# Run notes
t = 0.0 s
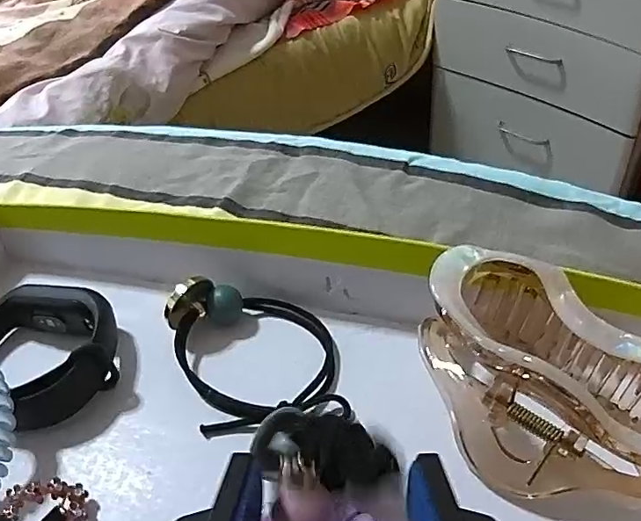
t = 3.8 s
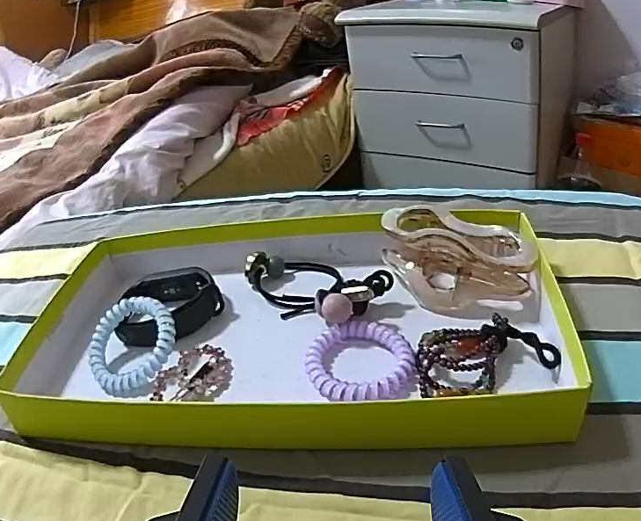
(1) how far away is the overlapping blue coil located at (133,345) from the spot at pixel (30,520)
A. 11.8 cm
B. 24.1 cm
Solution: A.
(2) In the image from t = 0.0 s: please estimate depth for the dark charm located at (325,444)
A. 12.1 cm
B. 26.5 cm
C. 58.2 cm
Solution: A.
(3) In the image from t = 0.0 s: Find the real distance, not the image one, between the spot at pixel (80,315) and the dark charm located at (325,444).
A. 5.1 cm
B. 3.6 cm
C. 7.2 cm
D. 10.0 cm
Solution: D.
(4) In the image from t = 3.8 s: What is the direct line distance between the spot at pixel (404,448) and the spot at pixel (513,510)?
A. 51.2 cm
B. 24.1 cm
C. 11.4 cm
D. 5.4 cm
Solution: D.
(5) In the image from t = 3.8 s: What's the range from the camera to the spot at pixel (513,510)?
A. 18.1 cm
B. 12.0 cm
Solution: A.
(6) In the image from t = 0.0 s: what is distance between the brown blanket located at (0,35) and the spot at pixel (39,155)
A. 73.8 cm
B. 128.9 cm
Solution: A.
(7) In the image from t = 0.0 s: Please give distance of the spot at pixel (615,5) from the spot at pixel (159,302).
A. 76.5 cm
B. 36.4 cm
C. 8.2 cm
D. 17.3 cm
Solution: A.
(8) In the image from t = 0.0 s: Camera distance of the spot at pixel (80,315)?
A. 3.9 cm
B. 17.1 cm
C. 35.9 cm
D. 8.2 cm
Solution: B.
